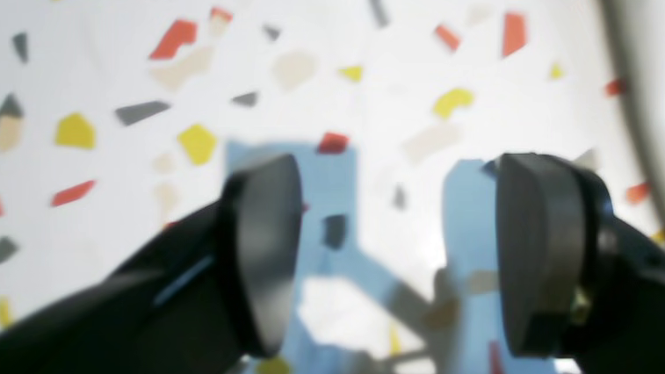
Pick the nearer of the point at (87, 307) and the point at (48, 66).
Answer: the point at (87, 307)
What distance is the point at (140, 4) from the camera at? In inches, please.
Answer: 5.9 inches
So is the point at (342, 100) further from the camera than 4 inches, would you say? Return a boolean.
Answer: true
